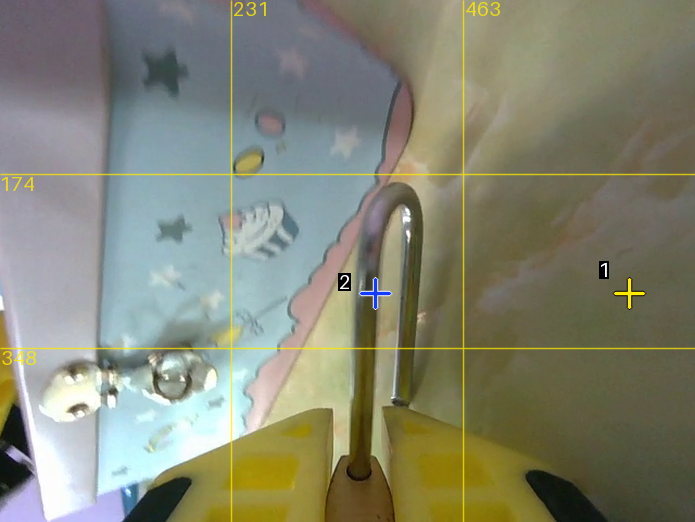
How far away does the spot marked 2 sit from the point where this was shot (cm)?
7.5 cm

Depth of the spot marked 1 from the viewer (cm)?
6.0 cm

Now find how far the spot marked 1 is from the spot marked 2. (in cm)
3.9 cm

